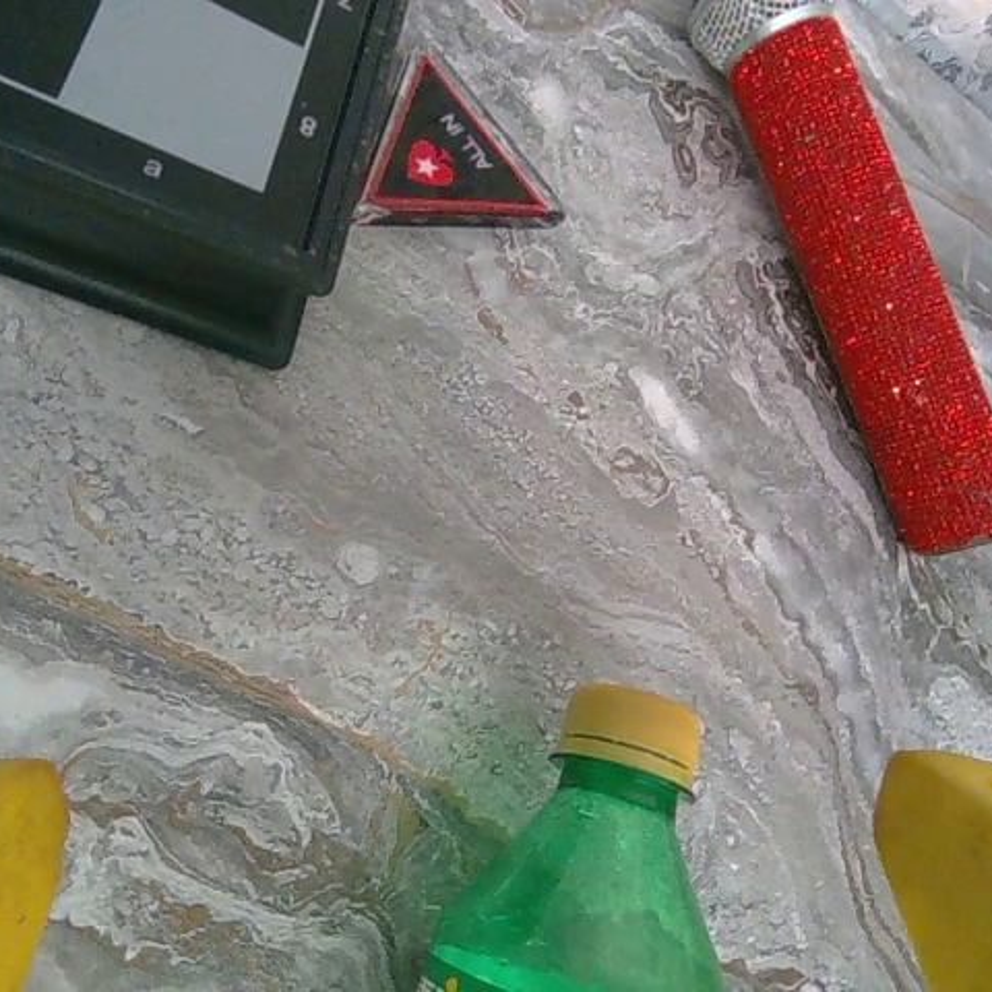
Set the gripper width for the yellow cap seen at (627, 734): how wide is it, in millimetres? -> Approximately 16 mm
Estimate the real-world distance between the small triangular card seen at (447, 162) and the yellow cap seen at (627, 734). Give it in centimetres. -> Approximately 16.5 cm
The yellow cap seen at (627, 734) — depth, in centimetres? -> Approximately 17.1 cm
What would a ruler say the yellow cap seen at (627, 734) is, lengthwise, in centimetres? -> Approximately 3.0 cm
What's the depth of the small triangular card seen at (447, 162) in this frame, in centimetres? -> Approximately 23.4 cm
